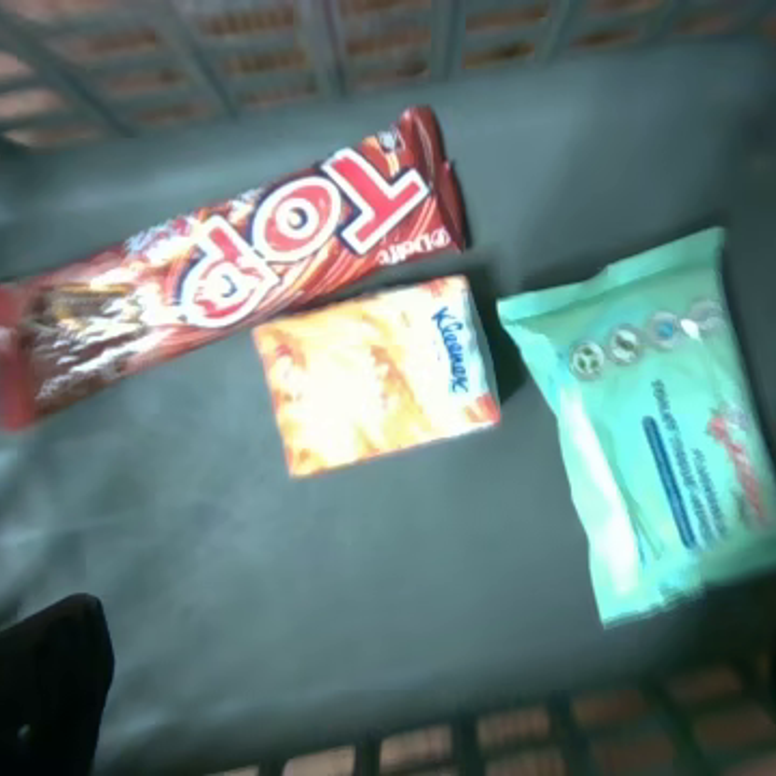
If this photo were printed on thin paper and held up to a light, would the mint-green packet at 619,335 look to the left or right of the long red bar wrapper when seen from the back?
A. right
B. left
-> B
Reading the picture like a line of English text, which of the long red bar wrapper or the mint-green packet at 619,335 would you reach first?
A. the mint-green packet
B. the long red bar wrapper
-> B
